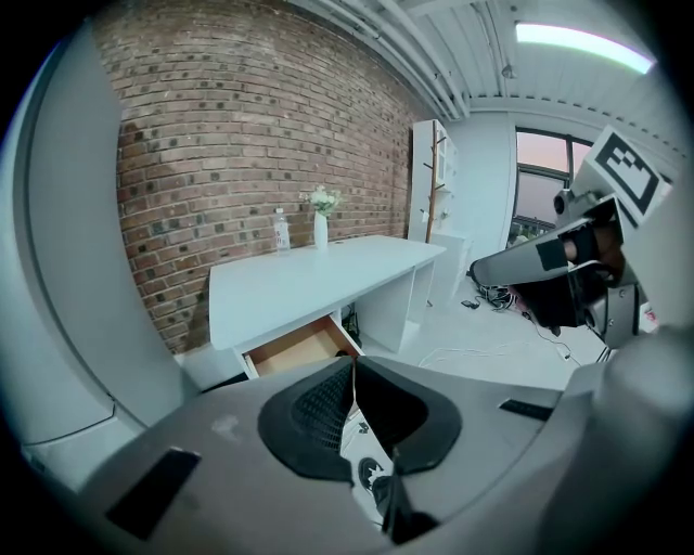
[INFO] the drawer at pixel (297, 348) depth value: 0.51 metres
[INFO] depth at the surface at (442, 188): 1.54 metres
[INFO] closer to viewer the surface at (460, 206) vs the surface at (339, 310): the surface at (339, 310)
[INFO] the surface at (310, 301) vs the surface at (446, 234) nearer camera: the surface at (310, 301)
